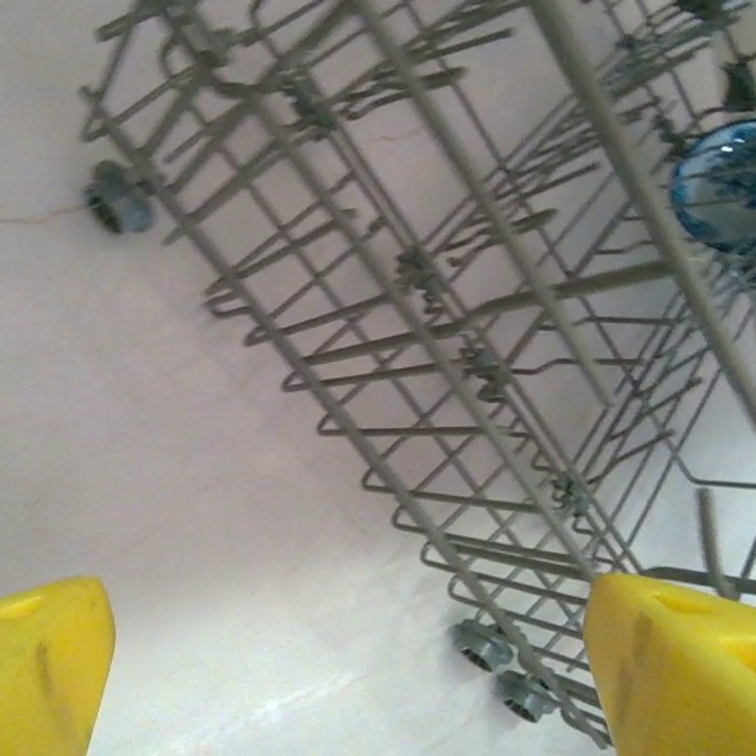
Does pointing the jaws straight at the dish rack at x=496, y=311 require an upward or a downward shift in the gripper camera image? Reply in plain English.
Up, in the camera frame.
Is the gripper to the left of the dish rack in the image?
Yes
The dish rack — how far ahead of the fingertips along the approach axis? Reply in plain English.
It's 3.9 inches.
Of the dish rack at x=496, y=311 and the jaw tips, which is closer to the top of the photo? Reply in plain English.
The dish rack at x=496, y=311 is closer to the top edge than the jaw tips.
